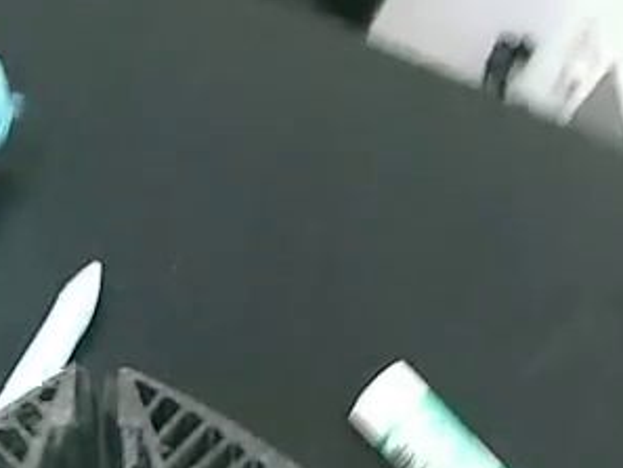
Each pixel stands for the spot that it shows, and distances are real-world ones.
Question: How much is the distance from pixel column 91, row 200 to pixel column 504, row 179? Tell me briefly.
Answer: Around 0.182 meters, point to point.

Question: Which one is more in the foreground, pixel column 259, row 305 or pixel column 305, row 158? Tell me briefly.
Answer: Pixel column 259, row 305 is closest.

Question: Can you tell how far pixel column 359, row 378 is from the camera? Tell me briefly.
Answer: 0.300 meters, roughly.

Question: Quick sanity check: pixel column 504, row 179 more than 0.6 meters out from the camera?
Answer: no

